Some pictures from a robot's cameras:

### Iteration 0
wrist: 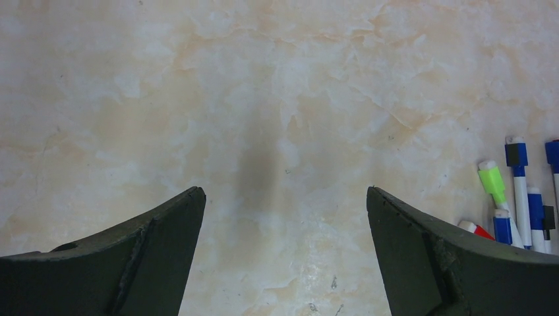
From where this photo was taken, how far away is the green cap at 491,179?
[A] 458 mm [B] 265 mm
[B]
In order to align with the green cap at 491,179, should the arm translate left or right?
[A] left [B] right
[B]

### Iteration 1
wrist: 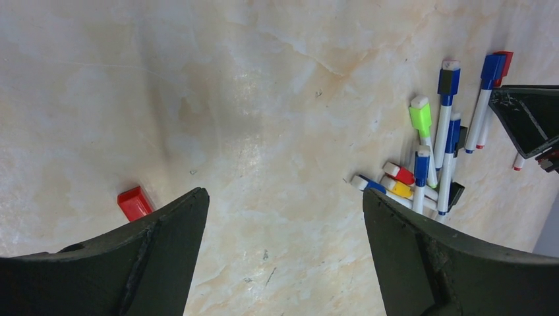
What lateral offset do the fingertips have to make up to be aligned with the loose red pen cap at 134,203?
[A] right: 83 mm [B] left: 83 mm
[B]

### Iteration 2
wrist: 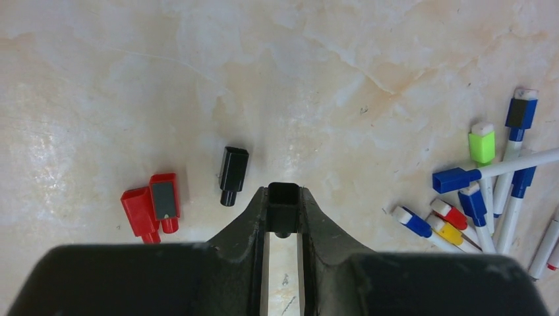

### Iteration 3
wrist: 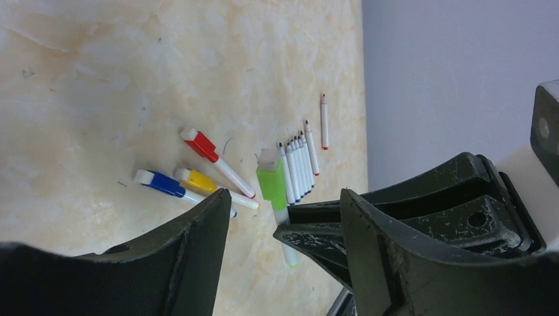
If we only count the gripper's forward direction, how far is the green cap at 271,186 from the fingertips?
8 mm.
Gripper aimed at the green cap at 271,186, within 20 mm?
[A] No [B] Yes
[B]

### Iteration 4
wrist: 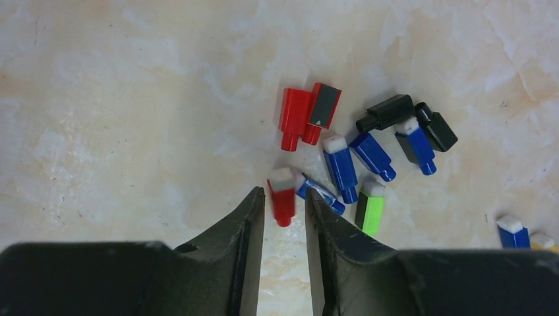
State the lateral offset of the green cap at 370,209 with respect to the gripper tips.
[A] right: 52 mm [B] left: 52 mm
[A]
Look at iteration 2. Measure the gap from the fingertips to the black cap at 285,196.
13 mm.
